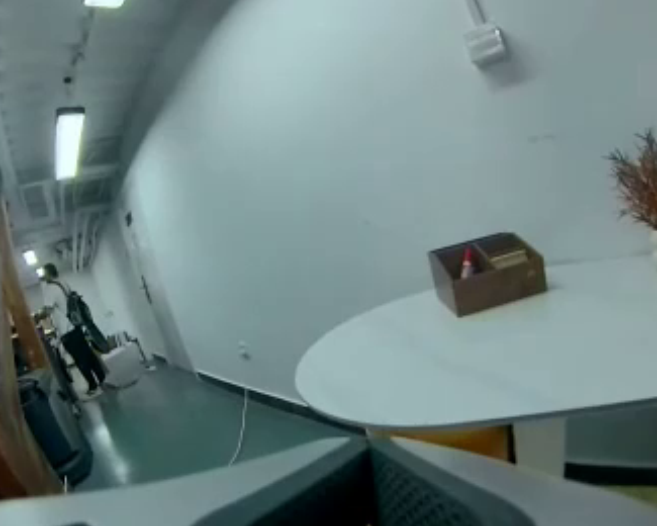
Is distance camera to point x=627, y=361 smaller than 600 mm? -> Yes
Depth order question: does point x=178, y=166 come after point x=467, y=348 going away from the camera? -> Yes
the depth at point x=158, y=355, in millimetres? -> 4031 mm
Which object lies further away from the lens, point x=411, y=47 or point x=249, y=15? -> Point x=249, y=15
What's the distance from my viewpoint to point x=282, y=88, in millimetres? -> 1171 mm
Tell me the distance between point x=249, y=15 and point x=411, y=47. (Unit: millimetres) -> 906 mm
